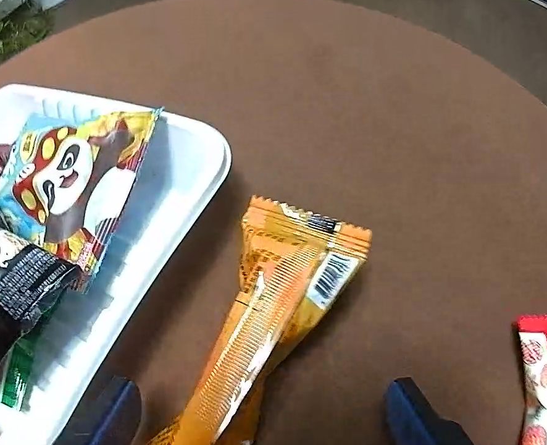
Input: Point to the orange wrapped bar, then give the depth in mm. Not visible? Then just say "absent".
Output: (255, 350), 115 mm
